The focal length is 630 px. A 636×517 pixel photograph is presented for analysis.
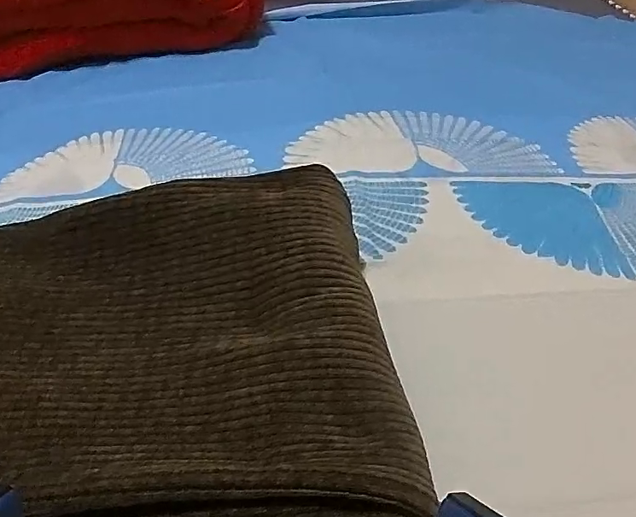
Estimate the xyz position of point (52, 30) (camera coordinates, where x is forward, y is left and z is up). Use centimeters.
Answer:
(87.7, 39.2, 36.4)

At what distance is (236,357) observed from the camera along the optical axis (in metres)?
0.31

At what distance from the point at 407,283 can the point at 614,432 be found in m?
0.18

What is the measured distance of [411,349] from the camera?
1.305 feet

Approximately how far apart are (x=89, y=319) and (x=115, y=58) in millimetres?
718

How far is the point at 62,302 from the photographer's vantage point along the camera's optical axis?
355 millimetres

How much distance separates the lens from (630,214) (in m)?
0.53

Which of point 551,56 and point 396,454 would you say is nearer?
point 396,454

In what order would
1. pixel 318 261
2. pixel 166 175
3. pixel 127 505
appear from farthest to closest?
1. pixel 166 175
2. pixel 318 261
3. pixel 127 505

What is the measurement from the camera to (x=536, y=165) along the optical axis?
600 millimetres

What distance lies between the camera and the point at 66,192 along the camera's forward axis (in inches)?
22.93

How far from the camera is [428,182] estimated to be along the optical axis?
1.869 ft

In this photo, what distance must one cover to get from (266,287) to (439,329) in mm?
127

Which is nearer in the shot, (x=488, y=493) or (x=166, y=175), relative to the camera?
(x=488, y=493)

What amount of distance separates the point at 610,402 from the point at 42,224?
0.39m

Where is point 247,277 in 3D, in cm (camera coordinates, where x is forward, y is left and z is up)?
(36.3, 4.0, -1.1)

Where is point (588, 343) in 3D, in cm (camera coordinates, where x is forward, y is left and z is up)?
(39.7, -18.3, -5.1)

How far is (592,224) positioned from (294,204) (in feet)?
0.91

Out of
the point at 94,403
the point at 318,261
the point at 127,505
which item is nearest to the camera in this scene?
the point at 127,505

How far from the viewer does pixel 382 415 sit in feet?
0.94

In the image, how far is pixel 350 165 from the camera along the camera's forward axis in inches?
23.65

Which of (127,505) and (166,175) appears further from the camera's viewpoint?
(166,175)

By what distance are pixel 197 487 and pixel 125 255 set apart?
18.9 cm
